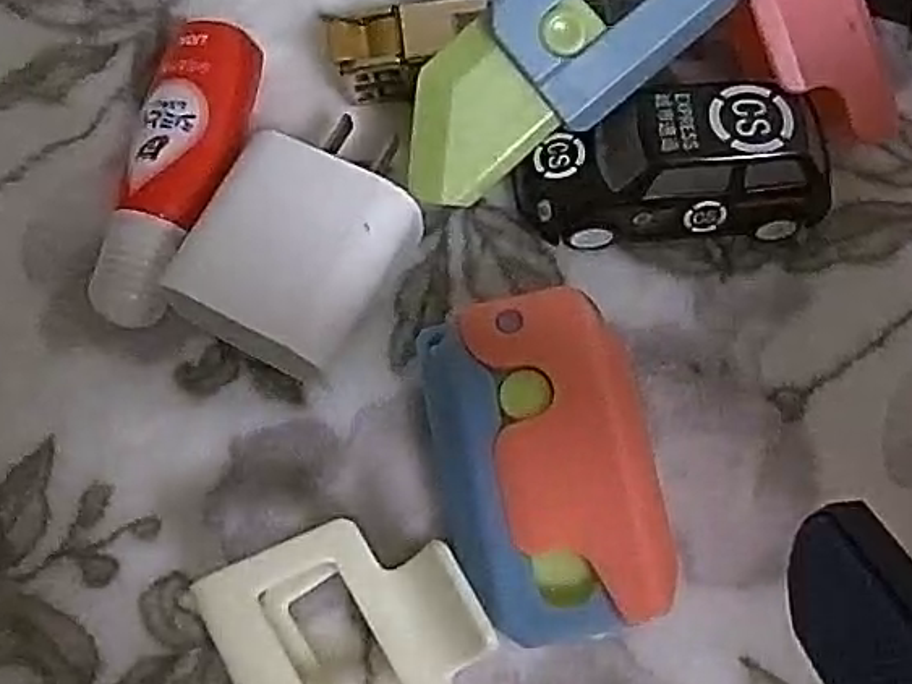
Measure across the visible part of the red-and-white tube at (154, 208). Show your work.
Actual span ≈ 7.6 cm
Edge pixels: (106, 317), (235, 26)
Span in pixels = √((235 − 106)² + (317 − 26)²) = 318 px
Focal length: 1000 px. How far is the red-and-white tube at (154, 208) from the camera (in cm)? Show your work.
Distance from the camera = focal length × actual span ÷ span in pixels = 1000 × 7.6 ÷ 318 = 23.9 cm
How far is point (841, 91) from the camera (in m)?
0.203
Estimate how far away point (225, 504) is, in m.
0.209
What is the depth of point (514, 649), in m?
0.189
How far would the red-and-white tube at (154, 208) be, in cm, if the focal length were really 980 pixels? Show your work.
Distance from the camera = focal length × actual span ÷ span in pixels = 980 × 7.6 ÷ 318 = 23.4 cm
